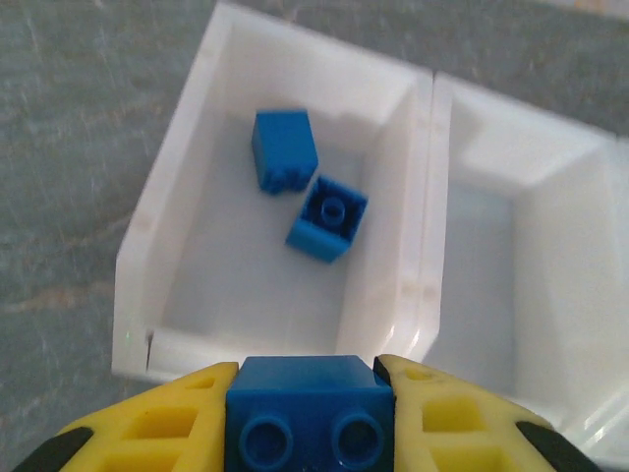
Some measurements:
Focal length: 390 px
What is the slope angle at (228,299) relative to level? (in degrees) 1 degree.
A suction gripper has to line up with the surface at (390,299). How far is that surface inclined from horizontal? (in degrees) 86 degrees.
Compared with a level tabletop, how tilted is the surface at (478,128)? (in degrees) 87 degrees.
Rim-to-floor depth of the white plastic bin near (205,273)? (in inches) 3.0 inches.
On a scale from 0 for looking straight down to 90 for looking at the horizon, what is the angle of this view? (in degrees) 24 degrees.
